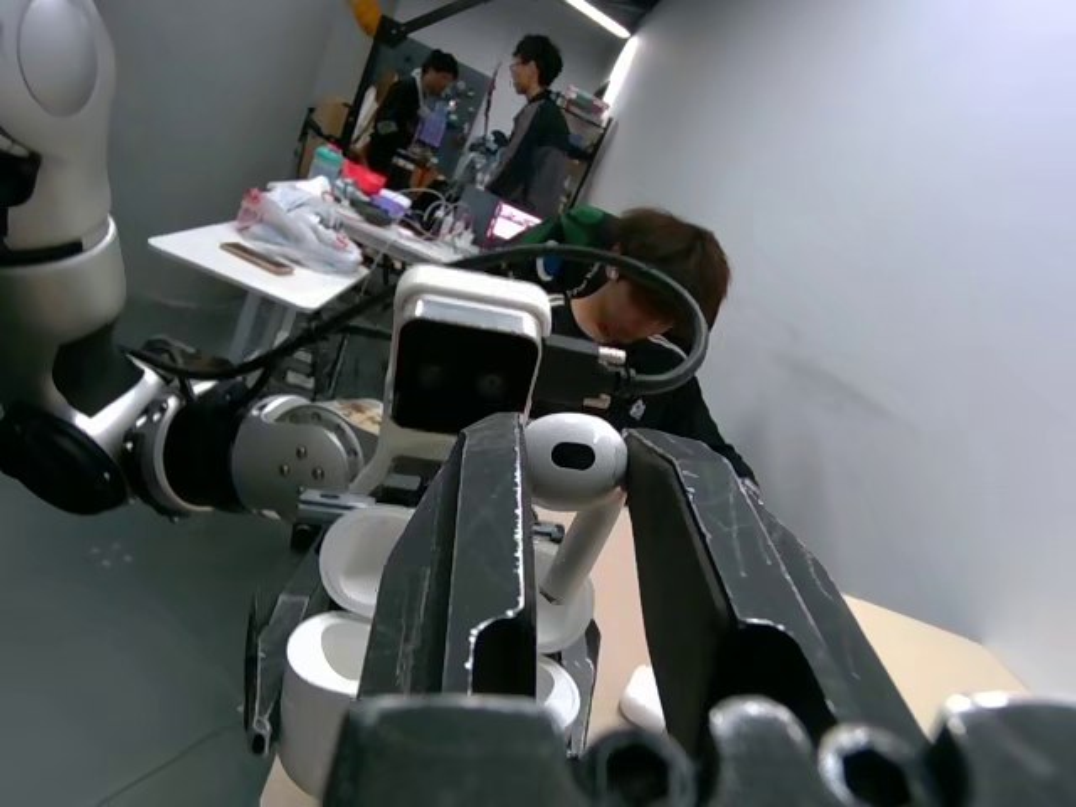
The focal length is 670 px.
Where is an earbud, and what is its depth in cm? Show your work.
Location: (577, 454)
Edges: (575, 414), (575, 510)
Size in the image = 510 - 414 = 96 px
Actual size ~ 1.5 cm
Depth = focal length * actual size / size in the image = 670 * 1.5 / 96 = 10.5 cm
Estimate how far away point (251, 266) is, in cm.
146.7
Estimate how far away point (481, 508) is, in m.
0.070
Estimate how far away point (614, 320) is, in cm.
110.0
